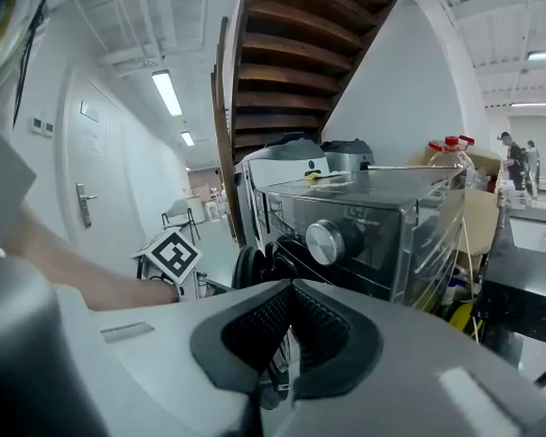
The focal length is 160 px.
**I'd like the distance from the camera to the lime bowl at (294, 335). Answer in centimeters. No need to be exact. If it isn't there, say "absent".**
absent

